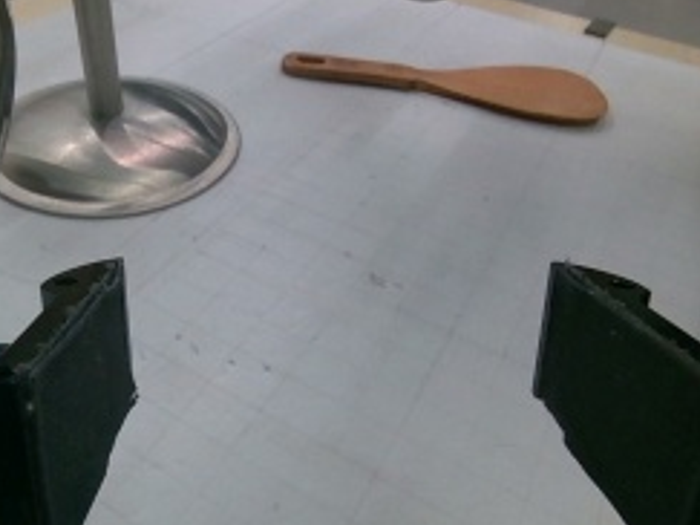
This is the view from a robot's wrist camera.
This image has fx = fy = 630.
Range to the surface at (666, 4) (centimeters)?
253.4
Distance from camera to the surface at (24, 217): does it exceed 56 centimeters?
No.
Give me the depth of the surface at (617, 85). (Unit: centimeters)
49.2
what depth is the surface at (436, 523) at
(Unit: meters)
0.211
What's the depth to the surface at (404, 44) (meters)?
0.500
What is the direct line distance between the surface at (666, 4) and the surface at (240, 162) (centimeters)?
267.9
